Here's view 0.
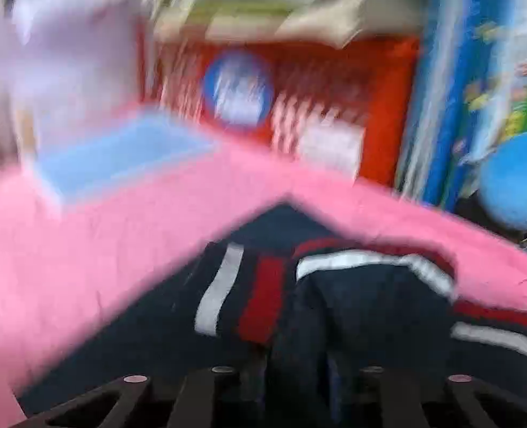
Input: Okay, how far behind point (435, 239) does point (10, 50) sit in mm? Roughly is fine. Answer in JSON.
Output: {"value_mm": 118}
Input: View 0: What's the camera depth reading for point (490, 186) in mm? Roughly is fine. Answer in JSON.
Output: {"value_mm": 244}
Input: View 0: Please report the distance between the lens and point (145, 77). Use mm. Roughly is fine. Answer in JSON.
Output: {"value_mm": 479}
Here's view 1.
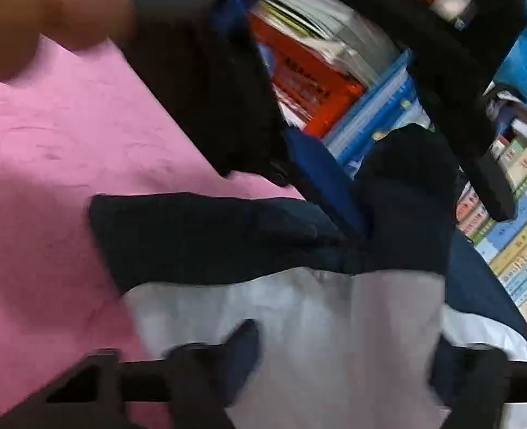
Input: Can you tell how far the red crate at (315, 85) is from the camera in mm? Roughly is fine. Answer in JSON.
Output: {"value_mm": 502}
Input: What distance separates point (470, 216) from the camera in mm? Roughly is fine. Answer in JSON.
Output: {"value_mm": 427}
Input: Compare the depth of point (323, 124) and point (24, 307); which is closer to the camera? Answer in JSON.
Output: {"value": "point (24, 307)"}
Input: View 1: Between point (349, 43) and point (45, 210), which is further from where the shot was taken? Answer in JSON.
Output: {"value": "point (349, 43)"}
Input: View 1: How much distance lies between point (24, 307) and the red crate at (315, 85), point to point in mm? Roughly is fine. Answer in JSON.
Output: {"value_mm": 447}
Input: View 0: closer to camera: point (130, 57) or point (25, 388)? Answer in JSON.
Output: {"value": "point (25, 388)"}
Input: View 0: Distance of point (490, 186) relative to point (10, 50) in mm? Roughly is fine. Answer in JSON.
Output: {"value_mm": 484}
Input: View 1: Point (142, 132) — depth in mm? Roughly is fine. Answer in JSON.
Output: {"value_mm": 309}
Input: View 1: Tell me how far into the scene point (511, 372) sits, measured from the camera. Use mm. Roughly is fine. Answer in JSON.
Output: {"value_mm": 71}
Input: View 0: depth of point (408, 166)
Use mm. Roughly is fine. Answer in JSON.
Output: {"value_mm": 294}
